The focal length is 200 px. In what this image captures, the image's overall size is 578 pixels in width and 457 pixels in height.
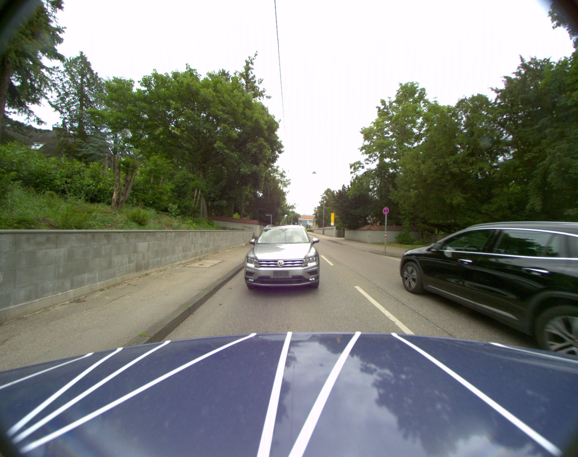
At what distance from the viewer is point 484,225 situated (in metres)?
12.0

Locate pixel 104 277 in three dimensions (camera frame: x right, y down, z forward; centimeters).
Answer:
(-391, 98, 427)

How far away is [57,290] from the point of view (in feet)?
11.1

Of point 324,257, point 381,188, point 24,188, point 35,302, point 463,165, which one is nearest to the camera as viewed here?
point 35,302

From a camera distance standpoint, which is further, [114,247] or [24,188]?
[24,188]

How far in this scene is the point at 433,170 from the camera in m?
11.7

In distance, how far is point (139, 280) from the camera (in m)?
5.28

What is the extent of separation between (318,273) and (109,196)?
9.29m

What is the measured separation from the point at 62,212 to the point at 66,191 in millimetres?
2506

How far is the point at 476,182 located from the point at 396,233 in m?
10.5

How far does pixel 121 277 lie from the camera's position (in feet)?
15.4

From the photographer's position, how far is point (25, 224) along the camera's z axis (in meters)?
4.26

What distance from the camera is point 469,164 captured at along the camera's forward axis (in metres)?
12.2

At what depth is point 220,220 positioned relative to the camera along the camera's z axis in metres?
22.4

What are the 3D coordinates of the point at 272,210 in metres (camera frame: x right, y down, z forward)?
(-2.09, -2.46, 24.68)

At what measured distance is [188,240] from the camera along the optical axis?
7816 millimetres

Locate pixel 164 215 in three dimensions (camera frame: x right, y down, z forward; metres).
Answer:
(-6.95, -0.83, 11.20)

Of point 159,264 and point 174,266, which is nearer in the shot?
point 159,264

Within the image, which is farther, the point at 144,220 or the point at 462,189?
the point at 462,189

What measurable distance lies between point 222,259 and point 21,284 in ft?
21.7

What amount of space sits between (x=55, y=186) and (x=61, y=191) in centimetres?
62

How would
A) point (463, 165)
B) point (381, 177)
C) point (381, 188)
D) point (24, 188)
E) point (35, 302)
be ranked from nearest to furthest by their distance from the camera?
1. point (35, 302)
2. point (24, 188)
3. point (463, 165)
4. point (381, 177)
5. point (381, 188)

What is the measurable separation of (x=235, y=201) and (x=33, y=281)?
16225mm
